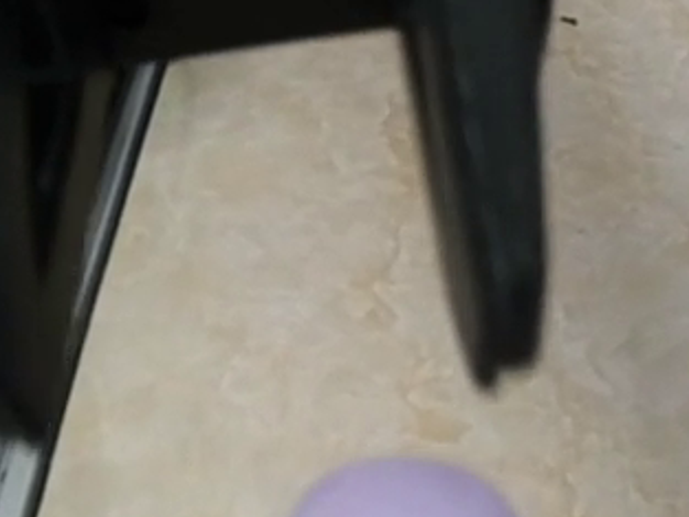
Q: how far behind the spot at pixel (498, 399), depth-wise, is the spot at pixel (146, 115)? A rough figure will do. Say it as you would aloud.
A: Fourteen centimetres
Q: Which sits further from the lens, the spot at pixel (681, 95) or the spot at pixel (333, 254)?
A: The spot at pixel (681, 95)
Q: Estimate how far from the lens the spot at pixel (97, 93) is. A rough figure will do. Say it as you would aloud.
A: Fifteen centimetres
Q: The spot at pixel (498, 399) is how far from the spot at pixel (146, 115)? A rough figure will do. Say it as you would aloud.
A: Twenty-five centimetres
Q: How far would I have to move to get from the spot at pixel (139, 300) to the spot at pixel (681, 95) in a straight line? A rough figure will do. Say it as you would aloud.
A: Thirty centimetres
